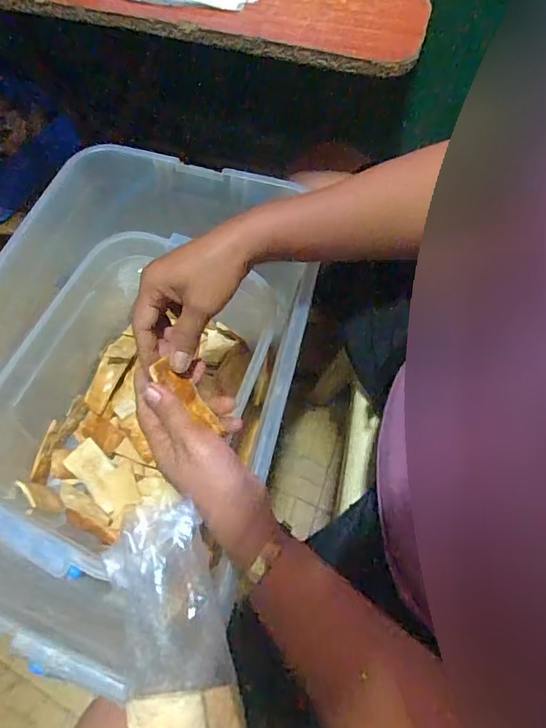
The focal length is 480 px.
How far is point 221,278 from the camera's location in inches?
14.17

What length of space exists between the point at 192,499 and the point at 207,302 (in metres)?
0.135

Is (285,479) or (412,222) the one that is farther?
(285,479)

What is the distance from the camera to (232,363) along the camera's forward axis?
2.051ft

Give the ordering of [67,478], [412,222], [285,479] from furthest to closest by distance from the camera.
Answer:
[285,479] → [67,478] → [412,222]

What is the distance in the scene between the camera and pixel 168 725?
1.078 feet

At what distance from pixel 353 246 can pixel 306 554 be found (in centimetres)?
21.6

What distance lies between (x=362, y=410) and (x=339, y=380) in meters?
0.292

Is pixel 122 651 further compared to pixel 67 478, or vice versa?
pixel 67 478

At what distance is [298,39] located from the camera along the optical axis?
1.203ft

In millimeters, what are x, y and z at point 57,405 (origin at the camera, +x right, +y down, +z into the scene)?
(-289, 49, 635)

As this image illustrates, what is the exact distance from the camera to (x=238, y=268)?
1.186ft

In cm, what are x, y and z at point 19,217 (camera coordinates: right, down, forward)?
(-60.6, -34.8, 102.6)

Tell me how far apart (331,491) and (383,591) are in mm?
570

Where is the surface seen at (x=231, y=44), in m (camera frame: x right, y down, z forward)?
(-0.035, -0.284, 0.375)

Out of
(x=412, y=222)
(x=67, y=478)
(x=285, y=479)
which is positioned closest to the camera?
(x=412, y=222)

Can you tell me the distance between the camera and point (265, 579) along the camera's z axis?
13.77 inches

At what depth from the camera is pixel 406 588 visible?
15.44 inches

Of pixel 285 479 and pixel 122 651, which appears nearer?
pixel 122 651

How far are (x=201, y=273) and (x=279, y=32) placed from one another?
0.226 meters

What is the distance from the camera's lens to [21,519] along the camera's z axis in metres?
0.434

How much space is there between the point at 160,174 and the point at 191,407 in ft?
1.121

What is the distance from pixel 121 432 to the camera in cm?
62.9
